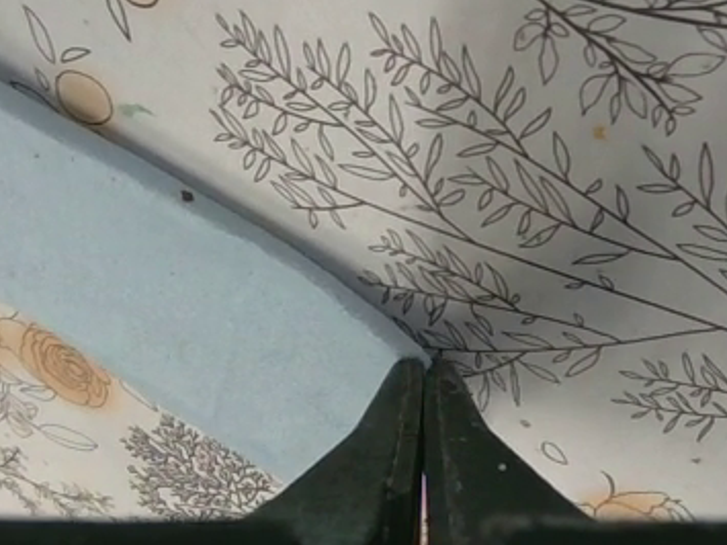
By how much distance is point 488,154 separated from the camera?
4.88 inches

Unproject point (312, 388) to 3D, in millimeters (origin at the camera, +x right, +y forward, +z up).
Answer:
(-10, 168, -24)

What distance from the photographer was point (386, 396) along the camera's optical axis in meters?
0.12

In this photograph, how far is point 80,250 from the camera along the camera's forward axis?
0.18m

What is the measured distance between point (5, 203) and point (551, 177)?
0.12 metres

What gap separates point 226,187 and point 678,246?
8.2 cm

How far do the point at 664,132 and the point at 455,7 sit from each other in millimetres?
34

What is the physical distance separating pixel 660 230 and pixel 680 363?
2.6 centimetres

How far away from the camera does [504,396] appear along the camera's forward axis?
0.15m

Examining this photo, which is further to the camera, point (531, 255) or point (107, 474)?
point (107, 474)

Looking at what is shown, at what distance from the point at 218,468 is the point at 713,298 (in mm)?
134

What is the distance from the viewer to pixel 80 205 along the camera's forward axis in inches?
6.59

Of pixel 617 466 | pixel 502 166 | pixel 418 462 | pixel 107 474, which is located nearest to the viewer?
pixel 418 462

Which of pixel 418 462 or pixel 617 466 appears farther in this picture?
pixel 617 466

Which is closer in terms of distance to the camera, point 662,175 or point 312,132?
point 662,175

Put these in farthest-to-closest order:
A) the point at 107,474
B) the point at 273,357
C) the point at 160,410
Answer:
the point at 107,474
the point at 160,410
the point at 273,357

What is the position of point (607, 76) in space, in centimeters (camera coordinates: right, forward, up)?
(3.4, 10.9, 2.7)

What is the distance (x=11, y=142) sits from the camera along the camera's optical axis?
16.6cm

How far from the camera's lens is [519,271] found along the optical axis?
133 millimetres

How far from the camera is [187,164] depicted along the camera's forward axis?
154 mm

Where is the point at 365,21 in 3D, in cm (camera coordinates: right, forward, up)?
(0.0, 12.1, 3.8)

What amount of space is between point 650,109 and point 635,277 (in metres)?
0.03

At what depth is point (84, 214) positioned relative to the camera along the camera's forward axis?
0.552 feet
